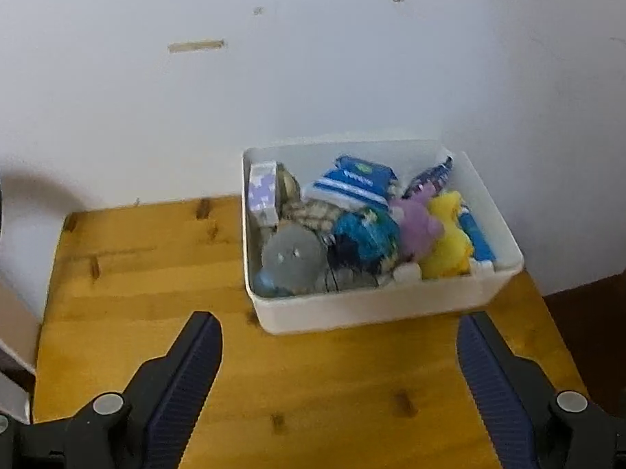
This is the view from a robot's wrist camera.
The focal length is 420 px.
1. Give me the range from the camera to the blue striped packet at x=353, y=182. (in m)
0.426 m
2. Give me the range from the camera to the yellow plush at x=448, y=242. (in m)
0.417 m
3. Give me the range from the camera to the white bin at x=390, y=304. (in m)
0.388 m
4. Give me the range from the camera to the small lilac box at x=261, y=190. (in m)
0.428 m
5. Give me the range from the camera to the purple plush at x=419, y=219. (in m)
0.407 m
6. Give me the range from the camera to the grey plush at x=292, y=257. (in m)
0.375 m
